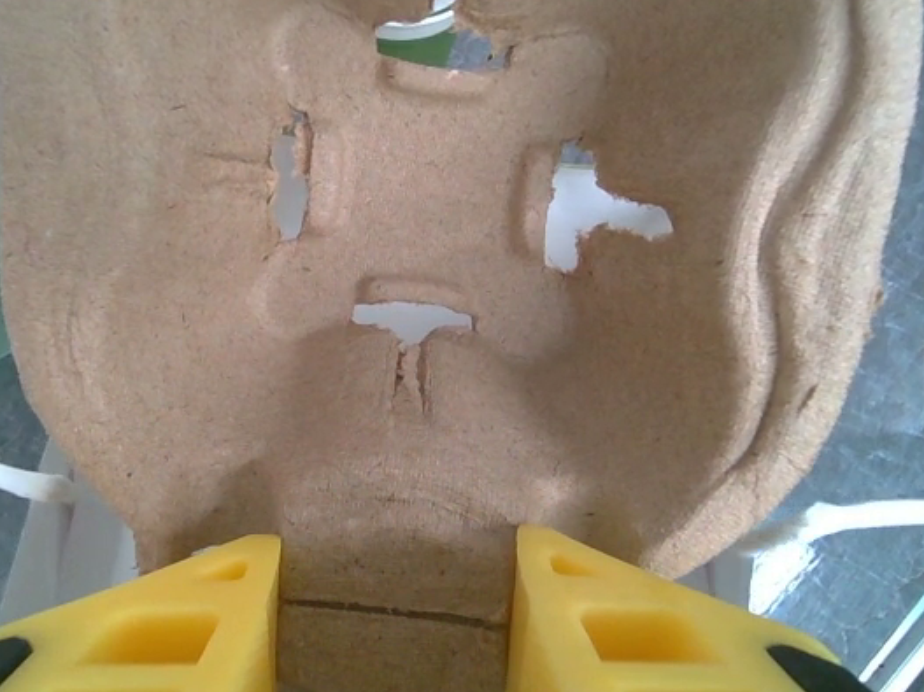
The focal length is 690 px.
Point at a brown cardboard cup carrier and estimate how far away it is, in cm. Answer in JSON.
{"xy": [446, 240], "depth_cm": 11.1}
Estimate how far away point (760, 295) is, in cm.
8.6
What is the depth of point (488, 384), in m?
0.10
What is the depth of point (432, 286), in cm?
11.2
